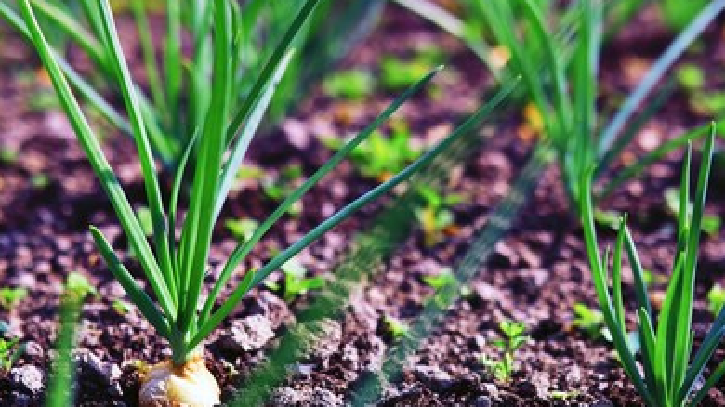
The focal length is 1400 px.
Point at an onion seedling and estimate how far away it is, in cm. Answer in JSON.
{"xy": [579, 71], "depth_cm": 82.7}
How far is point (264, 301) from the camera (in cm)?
76.2
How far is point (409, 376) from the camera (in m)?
0.705
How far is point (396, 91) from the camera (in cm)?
114.1
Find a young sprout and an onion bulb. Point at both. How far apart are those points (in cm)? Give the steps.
Young sprout: at (673, 322), depth ≈ 62.9 cm
Onion bulb: at (177, 391), depth ≈ 66.3 cm
Gap in the image plane ≈ 23.0 cm
Depth gap = 66.3 − 62.9 = 3.4 cm
Distance = √(gap in the image plane² + depth gap²) = √(23.0² + 3.4²) = 23.2 cm
